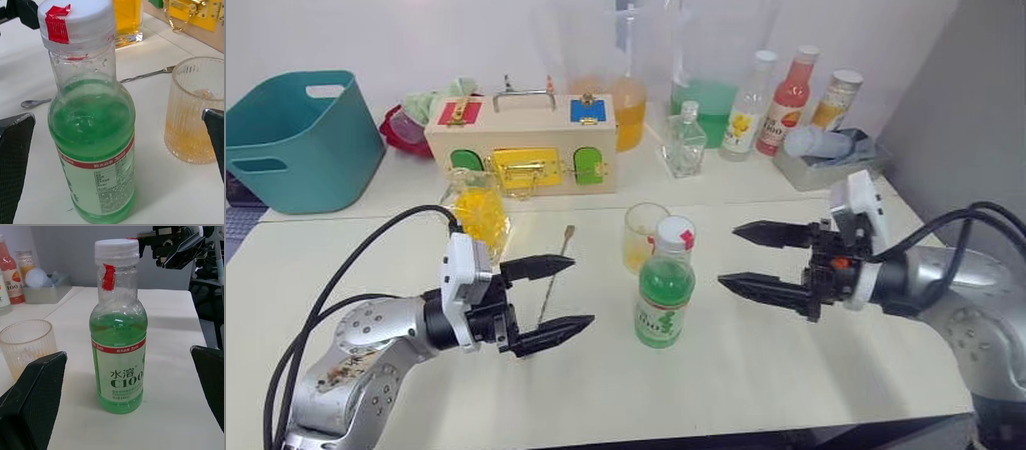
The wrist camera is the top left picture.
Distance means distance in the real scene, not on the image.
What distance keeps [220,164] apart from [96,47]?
0.075m

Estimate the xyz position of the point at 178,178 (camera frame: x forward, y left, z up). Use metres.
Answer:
(0.266, -0.068, -0.068)

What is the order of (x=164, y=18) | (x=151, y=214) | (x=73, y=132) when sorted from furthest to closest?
1. (x=164, y=18)
2. (x=151, y=214)
3. (x=73, y=132)

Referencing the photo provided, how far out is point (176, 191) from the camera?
25.6 centimetres

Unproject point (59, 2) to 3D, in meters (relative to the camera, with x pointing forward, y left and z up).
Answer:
(0.120, 0.026, 0.054)

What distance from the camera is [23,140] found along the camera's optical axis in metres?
0.089

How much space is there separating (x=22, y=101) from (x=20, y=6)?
0.147m

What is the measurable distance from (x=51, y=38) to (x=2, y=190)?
0.245ft

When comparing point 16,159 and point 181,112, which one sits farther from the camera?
point 181,112

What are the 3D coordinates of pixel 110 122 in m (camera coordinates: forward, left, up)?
(0.156, 0.001, -0.006)

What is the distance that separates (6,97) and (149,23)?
31.8 cm

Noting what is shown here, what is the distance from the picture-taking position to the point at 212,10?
1.296 ft

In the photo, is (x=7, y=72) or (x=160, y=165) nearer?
(x=160, y=165)

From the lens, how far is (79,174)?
0.580ft

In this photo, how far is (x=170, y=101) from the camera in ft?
0.846

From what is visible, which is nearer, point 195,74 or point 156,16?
point 195,74

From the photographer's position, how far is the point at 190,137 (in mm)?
252

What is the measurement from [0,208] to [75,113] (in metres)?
0.089

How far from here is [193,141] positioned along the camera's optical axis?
0.255m

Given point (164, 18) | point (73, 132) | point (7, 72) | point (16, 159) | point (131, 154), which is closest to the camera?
point (16, 159)

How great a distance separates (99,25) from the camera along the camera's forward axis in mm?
115

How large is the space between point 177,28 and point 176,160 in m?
0.283

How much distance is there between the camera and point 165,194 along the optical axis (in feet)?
0.834
